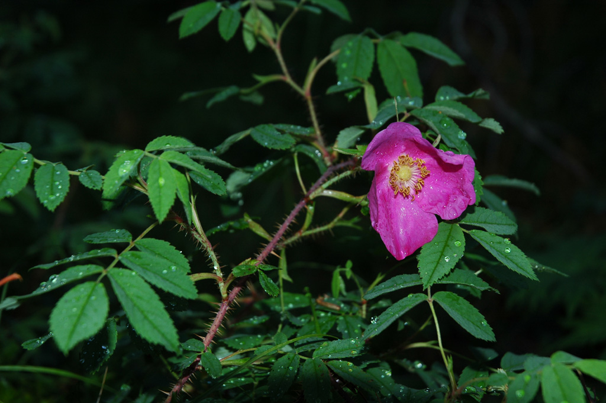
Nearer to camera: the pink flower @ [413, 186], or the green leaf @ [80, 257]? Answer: the green leaf
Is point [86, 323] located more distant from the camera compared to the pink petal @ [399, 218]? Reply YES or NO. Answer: NO
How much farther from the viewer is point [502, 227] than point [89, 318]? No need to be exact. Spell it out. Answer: five centimetres
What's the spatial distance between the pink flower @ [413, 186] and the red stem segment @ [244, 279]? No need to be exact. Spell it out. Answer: eight centimetres
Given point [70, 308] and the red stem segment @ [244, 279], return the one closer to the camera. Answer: point [70, 308]
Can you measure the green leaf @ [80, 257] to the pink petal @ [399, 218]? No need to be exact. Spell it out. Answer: twelve centimetres
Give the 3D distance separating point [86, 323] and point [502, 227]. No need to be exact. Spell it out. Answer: fifteen centimetres
